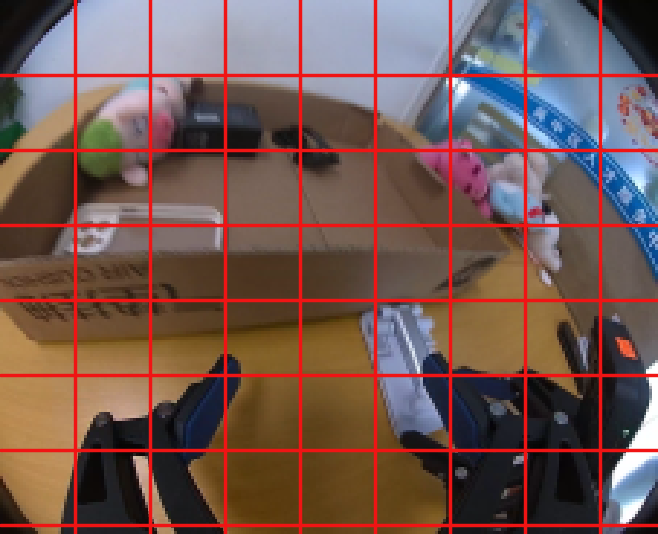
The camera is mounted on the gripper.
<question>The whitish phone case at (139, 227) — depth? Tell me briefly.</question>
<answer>Looks like 16.5 centimeters.</answer>
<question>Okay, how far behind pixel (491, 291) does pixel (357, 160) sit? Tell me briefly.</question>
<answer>Approximately 6.2 centimeters.</answer>
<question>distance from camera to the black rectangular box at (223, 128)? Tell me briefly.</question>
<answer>23.2 centimeters from the camera.</answer>
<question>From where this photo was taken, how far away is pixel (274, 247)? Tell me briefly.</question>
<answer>10.1 centimeters from the camera.</answer>
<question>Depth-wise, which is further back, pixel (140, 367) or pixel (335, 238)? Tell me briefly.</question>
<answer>I'd go with pixel (335, 238).</answer>
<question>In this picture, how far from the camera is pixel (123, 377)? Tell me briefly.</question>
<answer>I'd say 11.1 centimeters.</answer>
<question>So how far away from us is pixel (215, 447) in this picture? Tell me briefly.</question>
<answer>I'd say 11.3 centimeters.</answer>
